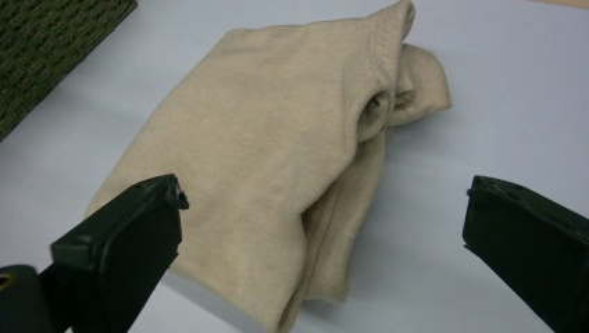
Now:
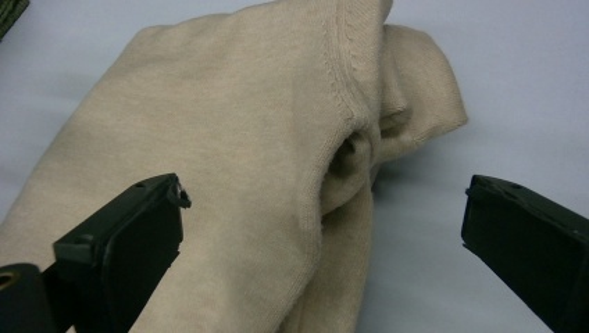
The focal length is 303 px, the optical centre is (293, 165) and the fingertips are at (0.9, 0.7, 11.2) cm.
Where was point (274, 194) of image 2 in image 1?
[326, 130]
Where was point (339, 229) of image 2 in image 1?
[363, 159]
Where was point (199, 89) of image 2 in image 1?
[275, 71]
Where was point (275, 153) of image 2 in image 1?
[327, 108]
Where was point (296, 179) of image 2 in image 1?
[340, 121]
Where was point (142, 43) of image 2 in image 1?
[233, 39]
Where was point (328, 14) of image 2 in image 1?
[369, 30]
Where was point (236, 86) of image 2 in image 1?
[302, 70]
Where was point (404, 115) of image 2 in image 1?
[410, 94]
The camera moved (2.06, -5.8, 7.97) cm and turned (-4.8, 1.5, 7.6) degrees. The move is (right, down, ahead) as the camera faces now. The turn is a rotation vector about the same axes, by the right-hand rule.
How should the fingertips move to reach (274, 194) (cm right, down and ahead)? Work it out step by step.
In image 1: (326, 130)
Lens distortion: small
With the camera's turn undone = (326, 130) rotated by (4.8, -1.5, -7.6) degrees = (312, 101)
Disparity in y = 101 - 194 = -93 px
Pixels from centre = 101 - 165 = -64 px
Depth = (focal length * move down - pixels from centre * move ahead) / disparity = (303 * (-5.8) - (-64) * 7.97) / (-93) = (-1757.4 - (-510.08)) / (-93) = -1247.32 / (-93) = 13.4 cm
Right of the camera = (x - centre x) * depth / focal length = (274 - 293) * 13.4 / 303 = -0.8 cm
Down from the camera = (y - centre y) * depth / focal length = (194 - 165) * 13.4 / 303 = 1.3 cm
From the fingertips = (right, down, depth) - fingertips = (-0.8, 1.3, 13.4) - (0.9, 0.7, 11.2) = (-1.7, 0.6, 2.2) cm
Between the fingers? no
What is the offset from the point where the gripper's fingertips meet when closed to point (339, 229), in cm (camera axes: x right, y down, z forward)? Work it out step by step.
In image 1: (363, 159)
Lens distortion: small
With the camera's turn undone = (363, 159) rotated by (4.8, -1.5, -7.6) degrees = (352, 125)
Disparity in y = 125 - 229 = -104 px
Pixels from centre = 125 - 165 = -40 px
Depth = (focal length * move down - pixels from centre * move ahead) / disparity = (303 * (-5.8) - (-40) * 7.97) / (-104) = (-1757.4 - (-318.8)) / (-104) = -1438.6 / (-104) = 13.8 cm
Right of the camera = (x - centre x) * depth / focal length = (339 - 293) * 13.8 / 303 = 2.1 cm
Down from the camera = (y - centre y) * depth / focal length = (229 - 165) * 13.8 / 303 = 2.9 cm
From the fingertips = (right, down, depth) - fingertips = (2.1, 2.9, 13.8) - (0.9, 0.7, 11.2) = (1.2, 2.2, 2.6) cm
Between the fingers? no
